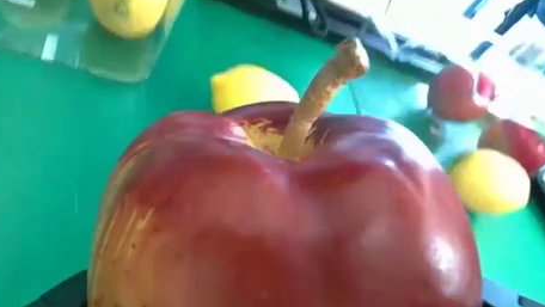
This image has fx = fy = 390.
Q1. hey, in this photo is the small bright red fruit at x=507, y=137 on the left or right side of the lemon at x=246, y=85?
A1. right

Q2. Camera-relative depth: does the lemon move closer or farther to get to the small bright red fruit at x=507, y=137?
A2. farther

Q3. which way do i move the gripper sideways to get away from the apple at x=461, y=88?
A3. left

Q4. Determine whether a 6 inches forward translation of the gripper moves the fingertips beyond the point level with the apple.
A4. no

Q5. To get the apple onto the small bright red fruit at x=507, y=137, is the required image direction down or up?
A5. down

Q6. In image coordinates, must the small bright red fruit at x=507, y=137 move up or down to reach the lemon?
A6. up

